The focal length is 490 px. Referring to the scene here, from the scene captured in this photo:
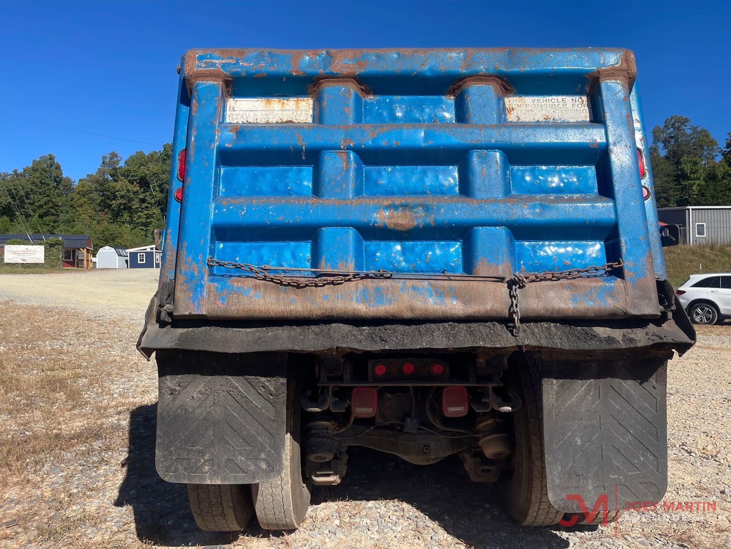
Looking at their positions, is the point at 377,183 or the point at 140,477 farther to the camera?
the point at 140,477

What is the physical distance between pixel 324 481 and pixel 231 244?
146 centimetres

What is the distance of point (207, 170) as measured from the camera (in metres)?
2.42

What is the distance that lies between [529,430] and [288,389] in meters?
1.25

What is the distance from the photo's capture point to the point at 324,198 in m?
2.41

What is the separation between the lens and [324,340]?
216cm

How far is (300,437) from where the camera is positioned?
2.71 metres

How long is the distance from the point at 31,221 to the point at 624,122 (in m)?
81.3

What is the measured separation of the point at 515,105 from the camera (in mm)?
2572

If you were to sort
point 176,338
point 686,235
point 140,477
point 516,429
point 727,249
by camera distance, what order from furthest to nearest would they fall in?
1. point 686,235
2. point 727,249
3. point 140,477
4. point 516,429
5. point 176,338

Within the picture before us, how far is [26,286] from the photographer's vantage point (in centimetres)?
2139

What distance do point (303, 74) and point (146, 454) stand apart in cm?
327

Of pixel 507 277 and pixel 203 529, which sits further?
pixel 203 529

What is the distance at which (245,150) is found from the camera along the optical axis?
8.07 feet

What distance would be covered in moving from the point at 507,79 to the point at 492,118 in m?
0.24

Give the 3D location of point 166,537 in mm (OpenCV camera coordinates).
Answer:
(-1149, 1515, 2832)

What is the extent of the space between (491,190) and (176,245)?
5.22 feet

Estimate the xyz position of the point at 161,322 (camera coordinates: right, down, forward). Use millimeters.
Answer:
(-947, 225, 2285)

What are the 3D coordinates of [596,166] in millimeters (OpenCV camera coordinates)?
(1171, -545, 2490)

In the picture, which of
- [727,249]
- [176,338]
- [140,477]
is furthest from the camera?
[727,249]

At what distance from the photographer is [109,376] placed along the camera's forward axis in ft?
21.0

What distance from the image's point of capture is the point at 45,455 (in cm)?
391

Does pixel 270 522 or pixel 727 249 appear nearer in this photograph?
pixel 270 522
